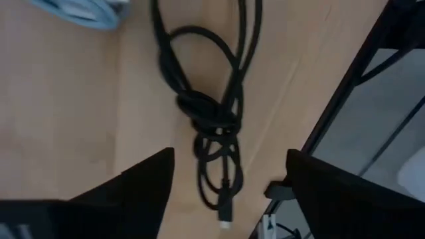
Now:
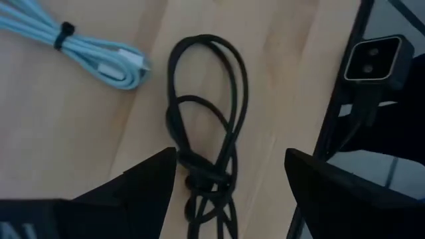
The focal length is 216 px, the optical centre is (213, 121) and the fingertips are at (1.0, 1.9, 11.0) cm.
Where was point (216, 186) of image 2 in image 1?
[220, 129]
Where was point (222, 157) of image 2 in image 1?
[226, 98]
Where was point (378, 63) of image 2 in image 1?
out of view
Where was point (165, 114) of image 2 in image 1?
[157, 57]
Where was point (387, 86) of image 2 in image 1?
out of view
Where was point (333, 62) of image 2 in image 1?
out of view
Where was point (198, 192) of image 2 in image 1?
[204, 135]
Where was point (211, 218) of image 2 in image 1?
[216, 157]
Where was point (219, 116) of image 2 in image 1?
[224, 49]
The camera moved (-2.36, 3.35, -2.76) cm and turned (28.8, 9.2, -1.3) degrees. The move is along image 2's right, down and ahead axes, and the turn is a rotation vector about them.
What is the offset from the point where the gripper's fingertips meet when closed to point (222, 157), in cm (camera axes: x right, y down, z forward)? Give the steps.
Same point in image 1: (226, 98)
Lens distortion: small
Without the rotation = (226, 98) rotated by (-28.8, -9.2, 1.3) degrees = (189, 212)
Disparity in y = 212 - 157 = 55 px
Pixels from centre = 212 - 121 = 91 px
Depth = (focal length * move down - pixels from centre * move ahead) / disparity = (216 * 3.35 - 91 * (-2.76)) / 55 = (723.6 - (-251.16)) / 55 = 974.76 / 55 = 17.7 cm
Right of the camera = (x - centre x) * depth / focal length = (222 - 213) * 17.7 / 216 = 0.7 cm
Down from the camera = (y - centre y) * depth / focal length = (157 - 121) * 17.7 / 216 = 2.9 cm
From the fingertips = (right, down, depth) - fingertips = (0.7, 2.9, 17.7) - (1.0, 1.9, 11.0) = (-0.3, 1.0, 6.7) cm
Between the fingers? no
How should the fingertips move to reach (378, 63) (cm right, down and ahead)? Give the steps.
Same point in image 1: out of view, so can't triangulate
Depth by eye ~ 20.8 cm
Right of the camera ~ 16.1 cm
Down from the camera ~ -5.7 cm
From the fingertips = (right, down, depth) - fingertips = (16.1, -5.7, 20.8) - (1.0, 1.9, 11.0) = (15.1, -7.6, 9.8) cm
Between the fingers? no
